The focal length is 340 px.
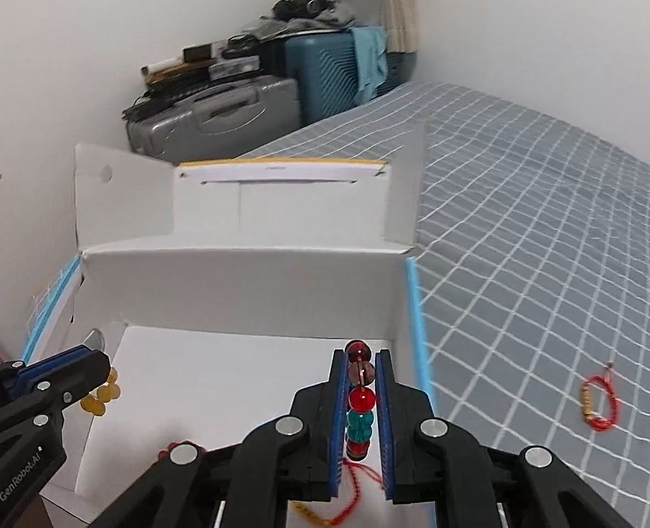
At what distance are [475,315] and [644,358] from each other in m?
0.262

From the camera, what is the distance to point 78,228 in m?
0.290

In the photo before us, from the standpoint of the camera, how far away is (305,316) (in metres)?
0.326

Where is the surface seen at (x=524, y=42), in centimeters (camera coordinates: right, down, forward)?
(59.0, -70.9, 75.1)

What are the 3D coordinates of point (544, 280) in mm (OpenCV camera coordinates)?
(309, 20, 406)

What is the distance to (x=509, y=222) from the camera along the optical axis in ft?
1.696

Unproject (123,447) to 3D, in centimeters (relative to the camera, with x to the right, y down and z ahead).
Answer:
(-21.1, 17.8, 26.0)

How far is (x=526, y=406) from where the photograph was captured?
26.9 centimetres

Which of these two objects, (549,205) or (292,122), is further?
(292,122)

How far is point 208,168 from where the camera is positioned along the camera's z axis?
1.635ft

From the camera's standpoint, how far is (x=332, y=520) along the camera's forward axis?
21.4 cm

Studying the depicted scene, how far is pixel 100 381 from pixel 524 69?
1202mm

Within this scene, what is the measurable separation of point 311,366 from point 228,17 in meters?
1.024

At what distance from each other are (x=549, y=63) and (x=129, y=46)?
1.212m

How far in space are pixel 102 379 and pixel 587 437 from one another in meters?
0.405

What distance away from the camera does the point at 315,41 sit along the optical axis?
2.629 feet

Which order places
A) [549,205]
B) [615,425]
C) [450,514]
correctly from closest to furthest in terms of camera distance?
1. [450,514]
2. [615,425]
3. [549,205]

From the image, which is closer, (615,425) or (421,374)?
(421,374)

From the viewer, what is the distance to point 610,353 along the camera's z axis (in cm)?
30.0

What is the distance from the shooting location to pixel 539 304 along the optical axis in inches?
14.67

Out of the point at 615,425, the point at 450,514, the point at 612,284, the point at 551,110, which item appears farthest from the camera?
the point at 551,110

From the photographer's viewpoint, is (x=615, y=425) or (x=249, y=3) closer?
(x=615, y=425)

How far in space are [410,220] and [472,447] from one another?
23.7 cm
